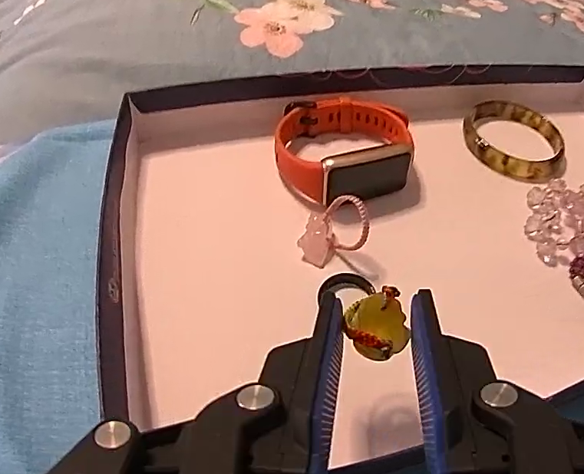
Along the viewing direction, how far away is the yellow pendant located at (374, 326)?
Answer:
~0.130 metres
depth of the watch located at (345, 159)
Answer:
~0.195 metres
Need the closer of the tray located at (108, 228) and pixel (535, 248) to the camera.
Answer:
The tray located at (108, 228)
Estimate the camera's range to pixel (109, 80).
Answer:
~0.388 metres
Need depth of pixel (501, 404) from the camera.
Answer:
~0.076 metres
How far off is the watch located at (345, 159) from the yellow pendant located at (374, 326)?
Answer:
~0.087 metres
